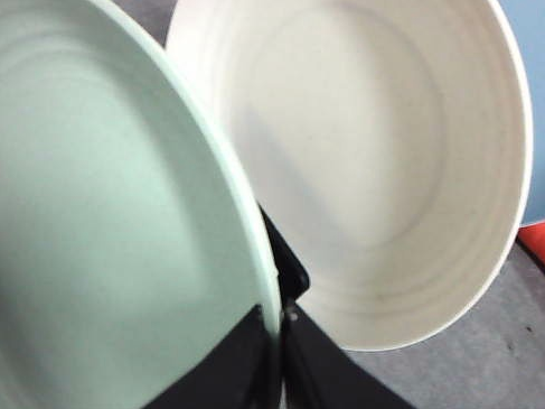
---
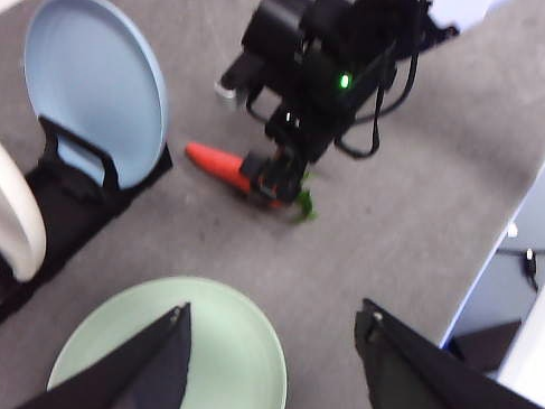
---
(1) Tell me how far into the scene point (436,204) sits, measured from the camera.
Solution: ~55.8 centimeters
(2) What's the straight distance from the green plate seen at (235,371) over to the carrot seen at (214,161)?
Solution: ~23.7 centimeters
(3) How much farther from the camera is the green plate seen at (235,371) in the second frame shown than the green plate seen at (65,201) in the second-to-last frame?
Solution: 28.7 centimeters
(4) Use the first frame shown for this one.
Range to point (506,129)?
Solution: ~17.3 centimeters
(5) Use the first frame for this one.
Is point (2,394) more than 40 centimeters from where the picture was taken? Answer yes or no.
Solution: no
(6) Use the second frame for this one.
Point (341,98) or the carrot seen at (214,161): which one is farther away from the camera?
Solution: the carrot seen at (214,161)
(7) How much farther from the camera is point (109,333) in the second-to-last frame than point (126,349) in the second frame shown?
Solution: 6.6 centimeters
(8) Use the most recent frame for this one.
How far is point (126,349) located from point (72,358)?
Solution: ~38.5 centimeters
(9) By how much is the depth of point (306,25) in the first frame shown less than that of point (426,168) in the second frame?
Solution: 34.0 centimeters
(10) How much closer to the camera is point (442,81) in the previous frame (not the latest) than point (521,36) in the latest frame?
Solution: 52.4 centimeters
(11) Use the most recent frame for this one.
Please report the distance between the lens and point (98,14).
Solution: ~49.7 centimeters
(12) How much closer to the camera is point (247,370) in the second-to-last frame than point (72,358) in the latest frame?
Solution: 35.1 centimeters
